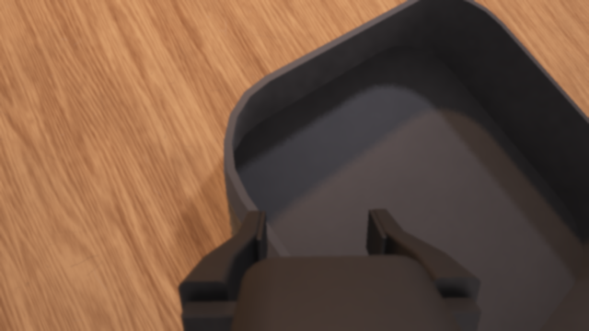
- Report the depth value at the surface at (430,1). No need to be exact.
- roughly 0.28 meters
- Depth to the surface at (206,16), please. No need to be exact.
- roughly 0.31 meters
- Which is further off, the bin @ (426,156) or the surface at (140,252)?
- the bin @ (426,156)
